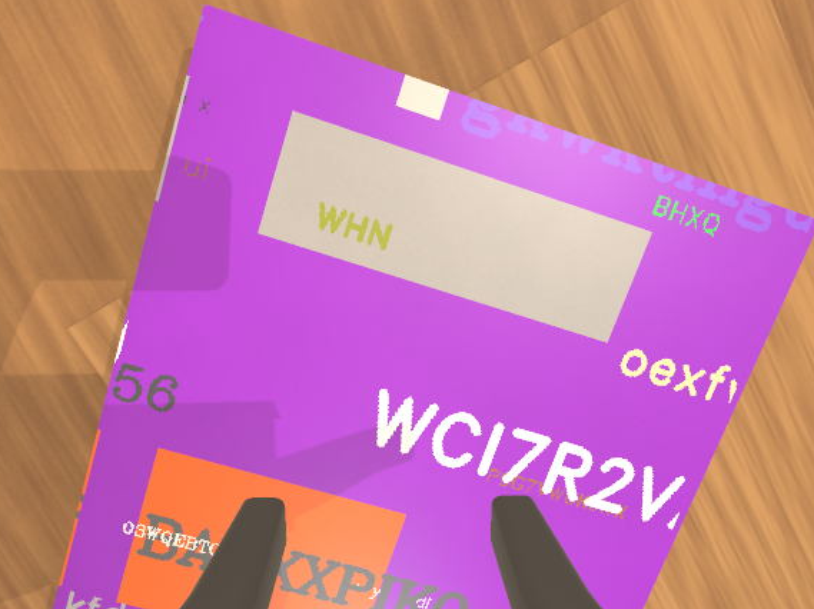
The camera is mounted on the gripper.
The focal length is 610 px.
- From the fingertips, how far forward (along the gripper axis) is point (478,60)?
- roughly 8.2 cm
- From the fingertips, how far forward (along the gripper axis) is the book at (408,352)?
- roughly 4.4 cm
- From the fingertips, how far forward (along the gripper axis) is point (115,126)?
- roughly 7.7 cm
- From the fingertips, how far forward (along the gripper axis) is point (258,175)?
- roughly 4.2 cm
- Before approaching point (478,60), how far must I move horizontally and vertically to be lined up?
- 2.5 cm to the right; 9.0 cm up
- how much up/down does the arm need to go, in the tool frame, to face point (258,175) straight on
- 5.9 cm up
